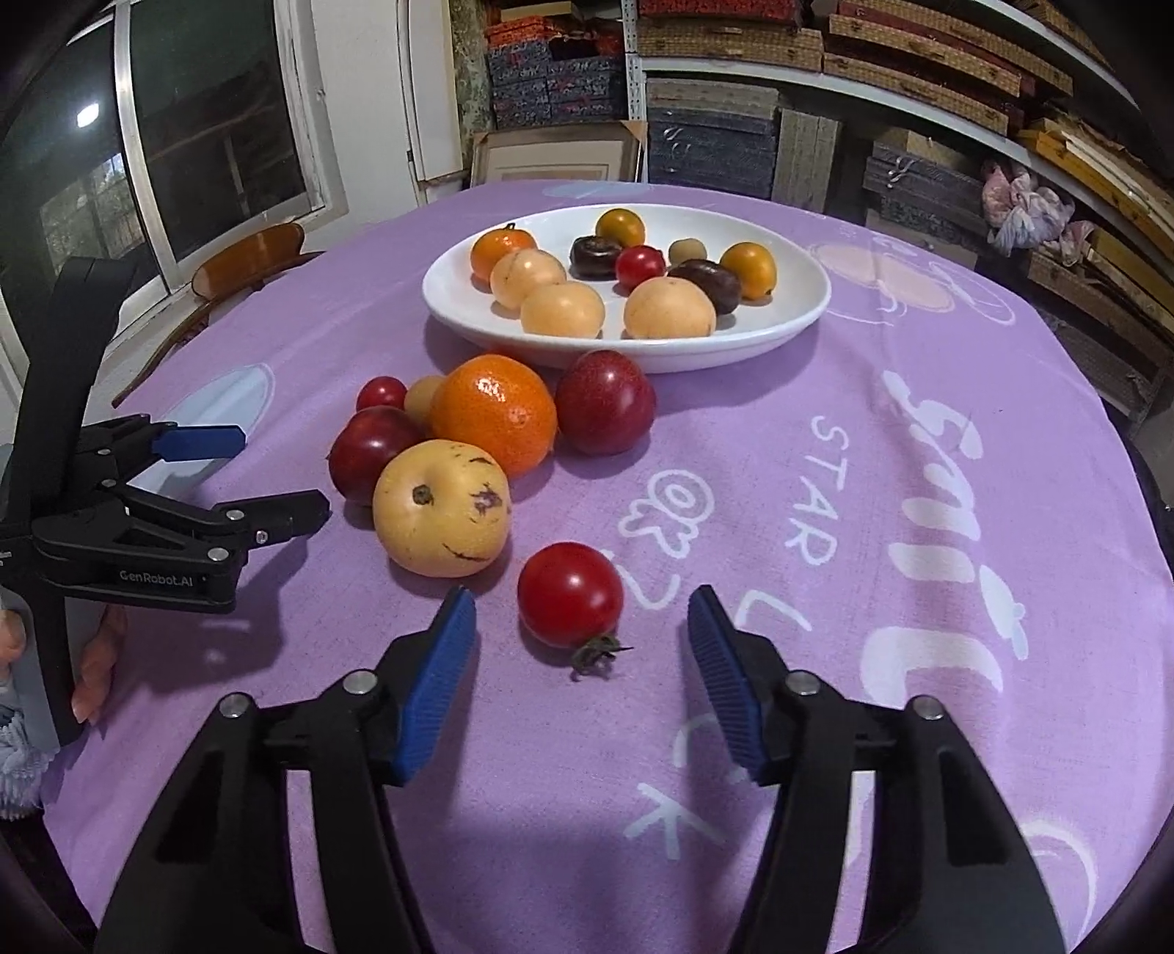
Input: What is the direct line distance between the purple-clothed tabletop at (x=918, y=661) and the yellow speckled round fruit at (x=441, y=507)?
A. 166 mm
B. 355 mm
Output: A
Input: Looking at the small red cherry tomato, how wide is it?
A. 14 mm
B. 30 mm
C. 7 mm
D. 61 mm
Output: B
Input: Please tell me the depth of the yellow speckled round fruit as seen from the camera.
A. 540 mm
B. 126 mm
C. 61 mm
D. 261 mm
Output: B
